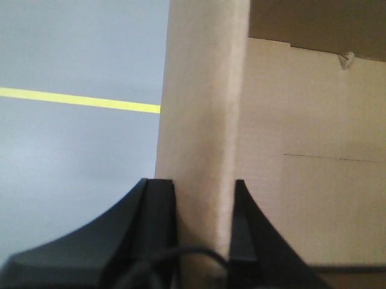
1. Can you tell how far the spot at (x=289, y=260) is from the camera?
Roughly 6.8 centimetres from the viewpoint.
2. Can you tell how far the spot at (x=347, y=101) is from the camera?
Roughly 36.0 centimetres from the viewpoint.
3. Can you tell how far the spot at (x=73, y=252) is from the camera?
Roughly 6.1 centimetres from the viewpoint.
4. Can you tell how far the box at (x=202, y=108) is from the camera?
Roughly 9.0 centimetres from the viewpoint.
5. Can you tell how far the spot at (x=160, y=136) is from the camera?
Roughly 21.1 centimetres from the viewpoint.
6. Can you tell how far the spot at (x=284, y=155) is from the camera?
Roughly 33.7 centimetres from the viewpoint.
